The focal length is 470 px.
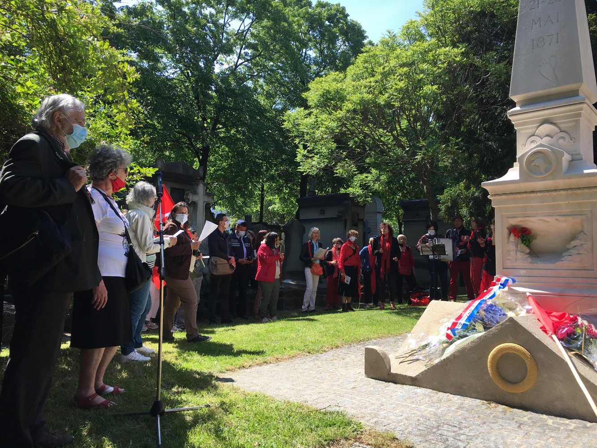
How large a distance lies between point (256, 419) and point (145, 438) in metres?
0.84

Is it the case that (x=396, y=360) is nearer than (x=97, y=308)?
No

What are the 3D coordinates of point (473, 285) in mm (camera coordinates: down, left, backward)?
(1485, -4222, -11273)

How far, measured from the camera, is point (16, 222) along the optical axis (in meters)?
2.79

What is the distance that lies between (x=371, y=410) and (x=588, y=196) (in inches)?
145

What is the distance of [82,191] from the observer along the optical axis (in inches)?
131

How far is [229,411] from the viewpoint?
12.3ft

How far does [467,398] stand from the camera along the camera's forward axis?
14.3 ft

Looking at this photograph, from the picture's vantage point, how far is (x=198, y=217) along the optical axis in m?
13.9

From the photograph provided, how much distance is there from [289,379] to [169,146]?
20455mm

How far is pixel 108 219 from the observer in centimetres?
391

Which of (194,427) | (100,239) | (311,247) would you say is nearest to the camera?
(194,427)

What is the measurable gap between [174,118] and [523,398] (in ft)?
67.7

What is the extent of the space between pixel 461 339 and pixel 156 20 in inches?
880

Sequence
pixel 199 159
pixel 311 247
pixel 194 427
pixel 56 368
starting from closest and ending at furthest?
pixel 194 427
pixel 56 368
pixel 311 247
pixel 199 159

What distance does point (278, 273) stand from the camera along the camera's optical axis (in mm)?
10750

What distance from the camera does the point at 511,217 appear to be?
602 cm

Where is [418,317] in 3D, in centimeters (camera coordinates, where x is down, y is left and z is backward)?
(198, -252, -987)

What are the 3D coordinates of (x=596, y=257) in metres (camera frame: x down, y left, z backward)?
(0.39, -3.42, -5.36)

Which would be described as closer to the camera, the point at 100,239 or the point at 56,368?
the point at 100,239

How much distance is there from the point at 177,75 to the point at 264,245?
15973 mm

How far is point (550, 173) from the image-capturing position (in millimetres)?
5652

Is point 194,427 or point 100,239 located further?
point 100,239
